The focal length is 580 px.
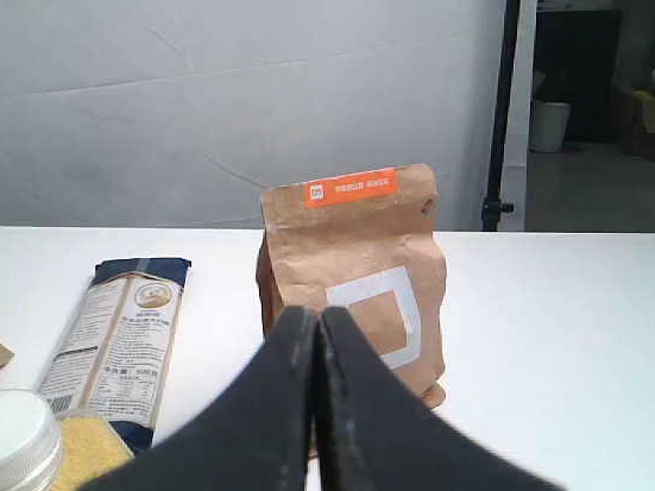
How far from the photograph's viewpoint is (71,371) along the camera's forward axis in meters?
0.42

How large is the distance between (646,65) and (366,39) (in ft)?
8.11

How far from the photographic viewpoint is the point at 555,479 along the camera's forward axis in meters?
0.37

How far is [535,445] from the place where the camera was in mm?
393

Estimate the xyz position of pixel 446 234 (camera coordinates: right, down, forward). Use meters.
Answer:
(0.135, -0.012, 0.672)

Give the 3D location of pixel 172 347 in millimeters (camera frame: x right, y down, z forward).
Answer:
(-127, 83, 481)

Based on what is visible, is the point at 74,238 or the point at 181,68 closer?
the point at 74,238

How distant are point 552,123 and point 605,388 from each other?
2.69m

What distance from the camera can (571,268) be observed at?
23.71 inches

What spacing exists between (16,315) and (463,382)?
1.271 ft

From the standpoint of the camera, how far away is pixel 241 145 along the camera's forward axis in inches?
36.44

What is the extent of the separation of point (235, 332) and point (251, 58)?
50.8cm

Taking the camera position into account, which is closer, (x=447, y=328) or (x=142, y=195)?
(x=447, y=328)

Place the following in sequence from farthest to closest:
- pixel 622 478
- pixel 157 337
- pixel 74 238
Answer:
pixel 74 238, pixel 157 337, pixel 622 478

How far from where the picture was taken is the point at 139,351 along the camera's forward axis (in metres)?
0.45

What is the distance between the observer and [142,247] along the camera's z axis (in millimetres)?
644

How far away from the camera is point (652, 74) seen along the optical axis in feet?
9.14

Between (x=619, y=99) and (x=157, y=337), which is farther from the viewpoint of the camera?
(x=619, y=99)

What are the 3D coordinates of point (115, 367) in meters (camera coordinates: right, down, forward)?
(-0.153, 0.088, 0.425)

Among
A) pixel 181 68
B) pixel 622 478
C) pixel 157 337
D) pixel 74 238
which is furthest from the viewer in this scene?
pixel 181 68

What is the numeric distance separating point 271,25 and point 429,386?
617mm

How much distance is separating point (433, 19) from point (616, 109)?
2.46 meters

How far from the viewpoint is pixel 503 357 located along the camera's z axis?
18.60 inches
